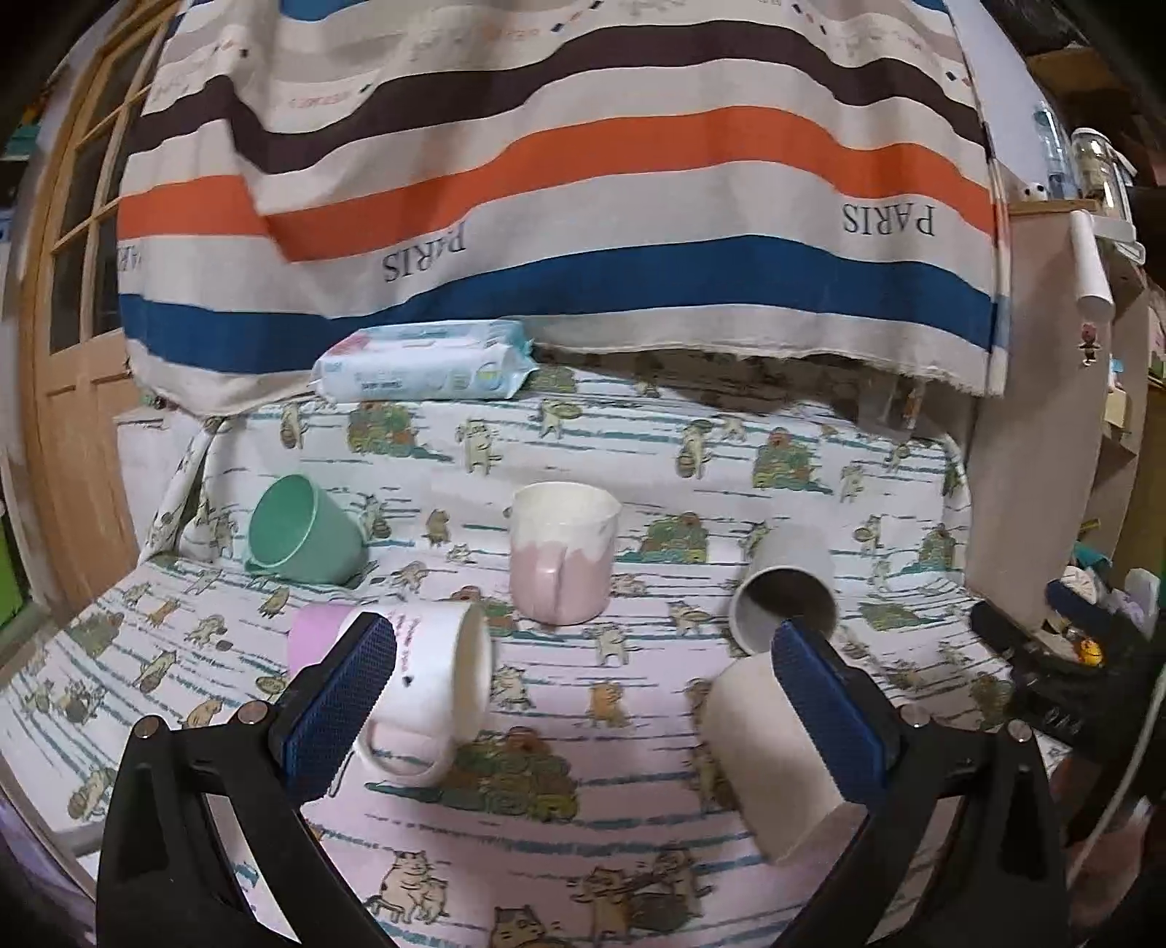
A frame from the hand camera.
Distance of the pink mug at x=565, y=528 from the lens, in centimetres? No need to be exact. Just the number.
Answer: 31
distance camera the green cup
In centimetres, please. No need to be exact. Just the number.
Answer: 36
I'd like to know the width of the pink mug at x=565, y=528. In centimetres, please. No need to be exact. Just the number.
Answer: 8
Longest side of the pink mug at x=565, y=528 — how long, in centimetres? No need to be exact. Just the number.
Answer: 12
